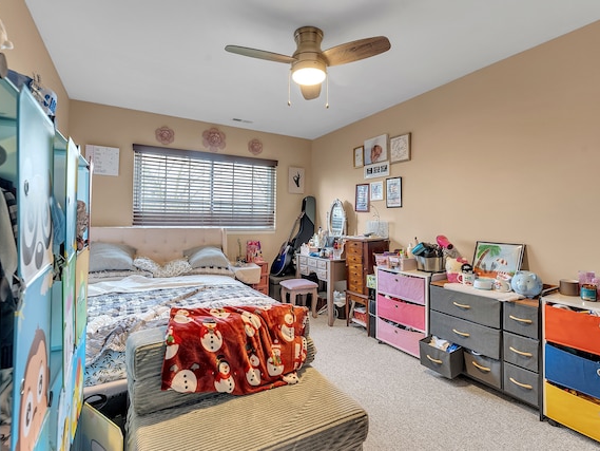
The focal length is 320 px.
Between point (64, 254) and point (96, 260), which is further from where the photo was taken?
point (96, 260)

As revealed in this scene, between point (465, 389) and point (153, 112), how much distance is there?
4.49m

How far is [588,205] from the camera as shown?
7.15ft

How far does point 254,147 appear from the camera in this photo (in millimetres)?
4796

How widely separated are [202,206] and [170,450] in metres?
3.66

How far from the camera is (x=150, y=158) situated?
4.19 metres

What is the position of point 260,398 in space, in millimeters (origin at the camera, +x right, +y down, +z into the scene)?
(-186, 827, 1524)

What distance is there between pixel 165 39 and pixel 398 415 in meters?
3.17

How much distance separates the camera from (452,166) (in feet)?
10.0

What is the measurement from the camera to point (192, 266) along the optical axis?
12.4 ft

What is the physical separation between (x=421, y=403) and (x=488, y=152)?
7.00 feet

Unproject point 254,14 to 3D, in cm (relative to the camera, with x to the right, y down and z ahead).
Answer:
(-30, -140, 212)

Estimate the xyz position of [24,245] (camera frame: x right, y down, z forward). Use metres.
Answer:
(-0.49, 0.04, 0.58)

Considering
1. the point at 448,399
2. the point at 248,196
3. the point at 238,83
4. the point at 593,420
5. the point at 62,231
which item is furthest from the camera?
the point at 248,196

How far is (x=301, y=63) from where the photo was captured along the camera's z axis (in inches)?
86.6

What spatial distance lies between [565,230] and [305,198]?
3.45 metres

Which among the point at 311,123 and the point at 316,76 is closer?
the point at 316,76

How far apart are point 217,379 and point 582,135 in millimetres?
2832

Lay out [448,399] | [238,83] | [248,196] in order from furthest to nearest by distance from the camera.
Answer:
[248,196], [238,83], [448,399]

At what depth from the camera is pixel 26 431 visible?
1.92 feet

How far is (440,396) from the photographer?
2350mm

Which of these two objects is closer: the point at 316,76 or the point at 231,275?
the point at 316,76

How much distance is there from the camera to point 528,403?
216 cm
